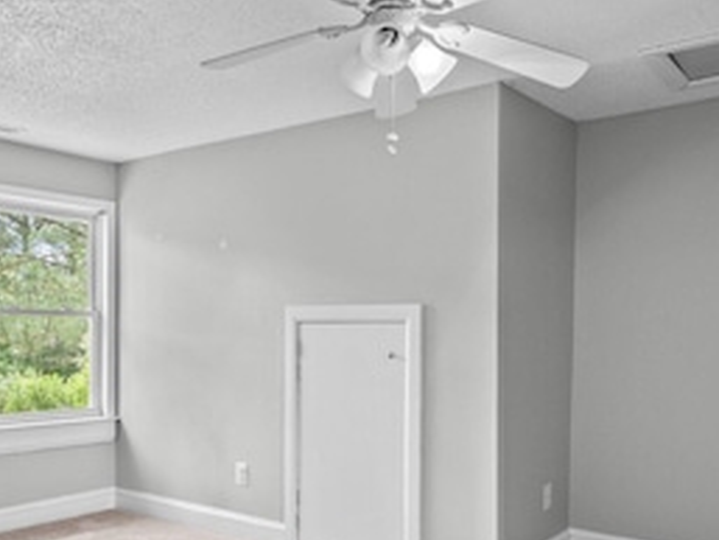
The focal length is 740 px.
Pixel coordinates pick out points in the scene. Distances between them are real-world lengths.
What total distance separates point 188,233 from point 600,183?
259 cm

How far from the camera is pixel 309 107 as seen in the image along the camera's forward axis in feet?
13.2

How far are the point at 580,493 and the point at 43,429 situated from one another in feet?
11.1

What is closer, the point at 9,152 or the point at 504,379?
the point at 504,379

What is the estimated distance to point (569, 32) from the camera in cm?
303

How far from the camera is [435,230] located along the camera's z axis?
12.3 ft

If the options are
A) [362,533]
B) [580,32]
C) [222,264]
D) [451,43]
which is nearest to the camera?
[451,43]

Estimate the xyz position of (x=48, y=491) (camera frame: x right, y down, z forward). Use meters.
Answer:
(-2.02, 1.47, 4.81)

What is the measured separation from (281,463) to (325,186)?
162 centimetres

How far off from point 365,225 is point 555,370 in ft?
4.29

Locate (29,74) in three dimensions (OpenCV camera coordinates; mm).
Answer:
(-1508, -875, 3602)

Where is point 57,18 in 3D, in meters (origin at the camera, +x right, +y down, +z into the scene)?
(-1.14, -0.94, 3.00)

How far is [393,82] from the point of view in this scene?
8.20 ft

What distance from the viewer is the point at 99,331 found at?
533 centimetres

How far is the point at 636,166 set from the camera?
13.2ft

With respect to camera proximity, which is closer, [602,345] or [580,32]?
[580,32]

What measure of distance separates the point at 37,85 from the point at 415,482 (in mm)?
2671

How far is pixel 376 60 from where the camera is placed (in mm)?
2373

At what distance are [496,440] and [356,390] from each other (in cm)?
89

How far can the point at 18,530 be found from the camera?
455cm

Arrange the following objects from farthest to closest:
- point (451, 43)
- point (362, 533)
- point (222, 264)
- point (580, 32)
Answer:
point (222, 264)
point (362, 533)
point (580, 32)
point (451, 43)

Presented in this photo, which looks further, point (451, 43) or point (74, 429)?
point (74, 429)

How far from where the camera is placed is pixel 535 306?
380 centimetres
